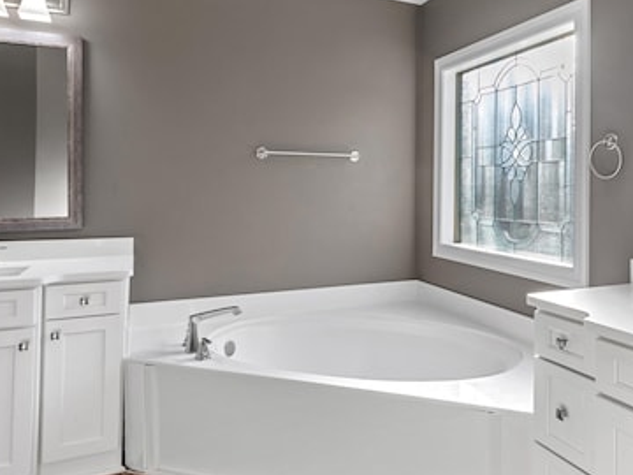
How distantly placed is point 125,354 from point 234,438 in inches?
25.4

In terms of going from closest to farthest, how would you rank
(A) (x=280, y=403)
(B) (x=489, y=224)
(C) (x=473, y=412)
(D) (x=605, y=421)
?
(D) (x=605, y=421)
(C) (x=473, y=412)
(A) (x=280, y=403)
(B) (x=489, y=224)

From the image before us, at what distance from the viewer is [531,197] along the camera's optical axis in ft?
8.68

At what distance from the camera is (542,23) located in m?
2.34

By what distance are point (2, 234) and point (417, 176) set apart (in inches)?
88.8

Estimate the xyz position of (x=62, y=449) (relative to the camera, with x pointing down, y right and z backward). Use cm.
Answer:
(87, -102, -251)

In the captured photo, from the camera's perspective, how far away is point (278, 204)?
327cm

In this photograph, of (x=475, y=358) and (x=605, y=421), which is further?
(x=475, y=358)

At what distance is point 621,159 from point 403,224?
170 centimetres

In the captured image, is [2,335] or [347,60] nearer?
[2,335]

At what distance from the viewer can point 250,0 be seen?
10.2 ft

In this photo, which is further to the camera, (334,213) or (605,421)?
(334,213)

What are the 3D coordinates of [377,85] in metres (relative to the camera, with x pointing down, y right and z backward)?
(-0.97, 0.39, -3.40)

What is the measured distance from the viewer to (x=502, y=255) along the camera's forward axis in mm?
2698

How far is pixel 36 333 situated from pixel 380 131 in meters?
2.10

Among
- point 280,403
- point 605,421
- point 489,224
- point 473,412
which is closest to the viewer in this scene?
point 605,421

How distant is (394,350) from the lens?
3.02 m

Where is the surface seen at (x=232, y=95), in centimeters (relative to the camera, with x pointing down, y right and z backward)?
(-80, -45, -313)

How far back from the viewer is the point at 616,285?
1914 millimetres

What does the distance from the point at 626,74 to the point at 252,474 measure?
2177 millimetres

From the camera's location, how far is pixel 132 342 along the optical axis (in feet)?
9.21

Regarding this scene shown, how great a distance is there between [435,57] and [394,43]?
30 centimetres

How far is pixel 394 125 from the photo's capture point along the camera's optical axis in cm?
346
